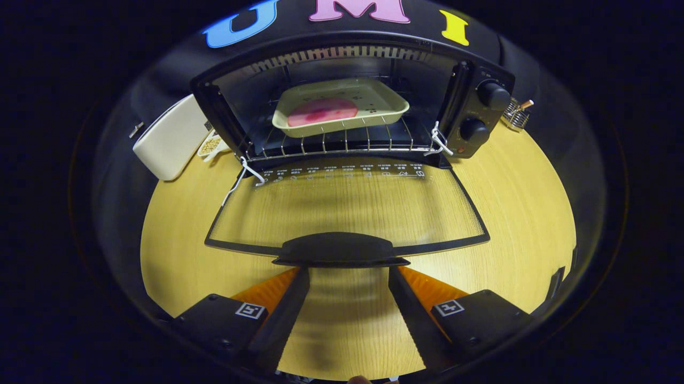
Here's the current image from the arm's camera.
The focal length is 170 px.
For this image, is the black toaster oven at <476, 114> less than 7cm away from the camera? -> No.
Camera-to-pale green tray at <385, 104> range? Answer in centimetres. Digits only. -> 18.7
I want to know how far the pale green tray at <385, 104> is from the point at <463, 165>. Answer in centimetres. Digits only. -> 16.3
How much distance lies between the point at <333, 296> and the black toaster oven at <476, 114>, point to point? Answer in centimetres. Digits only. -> 28.1
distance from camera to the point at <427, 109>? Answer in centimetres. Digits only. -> 18.2
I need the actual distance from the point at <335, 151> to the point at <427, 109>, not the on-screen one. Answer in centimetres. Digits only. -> 13.8
